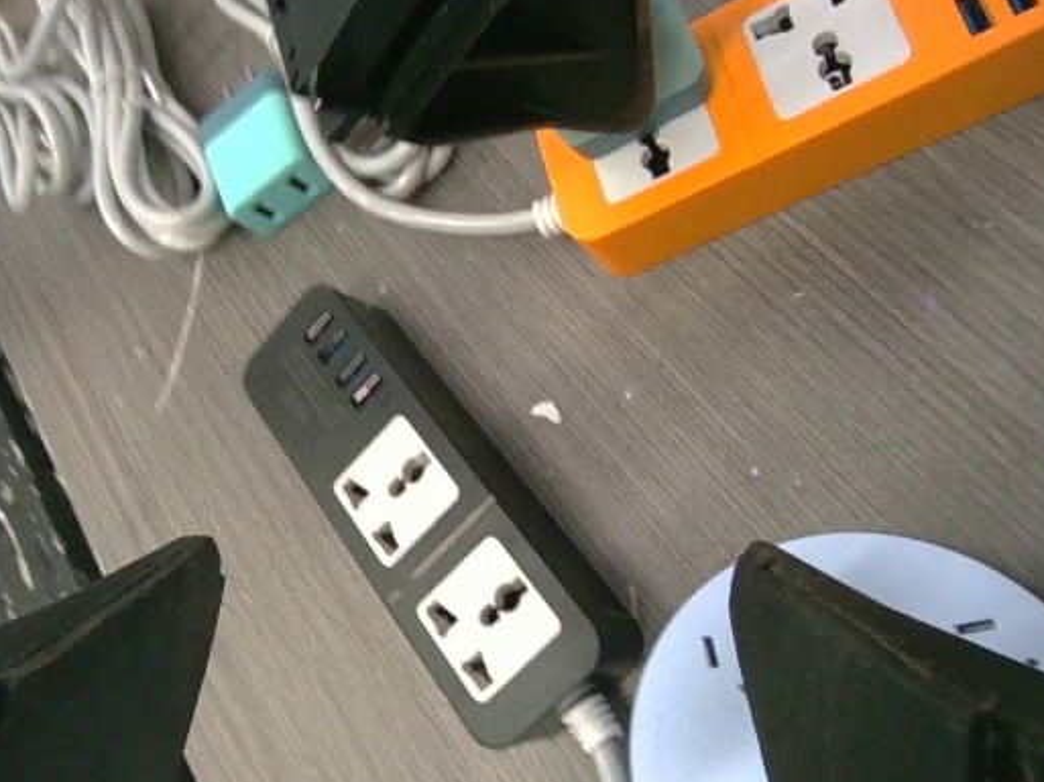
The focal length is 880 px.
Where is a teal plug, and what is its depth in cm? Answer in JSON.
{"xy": [271, 180], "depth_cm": 32.2}
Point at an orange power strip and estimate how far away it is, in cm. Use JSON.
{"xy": [882, 47], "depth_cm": 21.6}
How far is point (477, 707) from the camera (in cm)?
24.2
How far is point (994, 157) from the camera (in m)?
0.228
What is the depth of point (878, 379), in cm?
23.4
